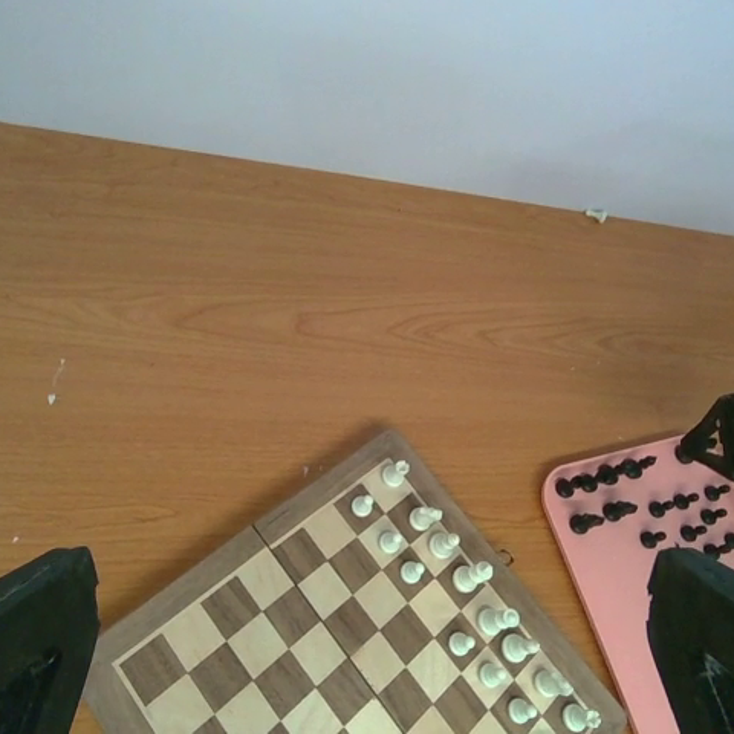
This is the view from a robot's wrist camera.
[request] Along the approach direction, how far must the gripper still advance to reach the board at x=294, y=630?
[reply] 0.226 metres
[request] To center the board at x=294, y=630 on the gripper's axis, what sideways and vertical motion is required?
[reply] left 0.054 metres and down 0.265 metres
